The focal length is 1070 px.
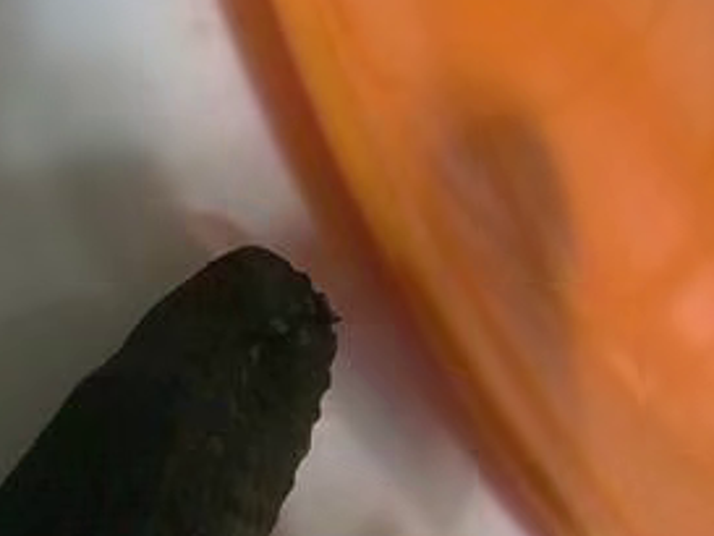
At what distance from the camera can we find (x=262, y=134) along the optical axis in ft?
0.415

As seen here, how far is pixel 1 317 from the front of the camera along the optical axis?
10.1 centimetres

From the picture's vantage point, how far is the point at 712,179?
18.8 cm

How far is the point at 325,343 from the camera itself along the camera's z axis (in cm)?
9.8

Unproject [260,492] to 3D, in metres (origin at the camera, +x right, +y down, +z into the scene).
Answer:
(-0.007, 0.018, 0.086)

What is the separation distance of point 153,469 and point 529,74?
4.25 inches

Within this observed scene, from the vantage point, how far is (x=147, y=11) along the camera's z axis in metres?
0.125

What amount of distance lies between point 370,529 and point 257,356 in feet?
0.131

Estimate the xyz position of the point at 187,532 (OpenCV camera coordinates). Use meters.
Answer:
(-0.011, 0.017, 0.070)

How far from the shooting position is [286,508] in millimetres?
111

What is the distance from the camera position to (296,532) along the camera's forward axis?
111 millimetres

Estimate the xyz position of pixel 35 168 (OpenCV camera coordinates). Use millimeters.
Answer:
(-32, -10, 109)

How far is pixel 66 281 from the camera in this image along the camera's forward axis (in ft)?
0.349

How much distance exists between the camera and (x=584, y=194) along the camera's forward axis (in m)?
0.157

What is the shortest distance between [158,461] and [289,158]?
0.063m
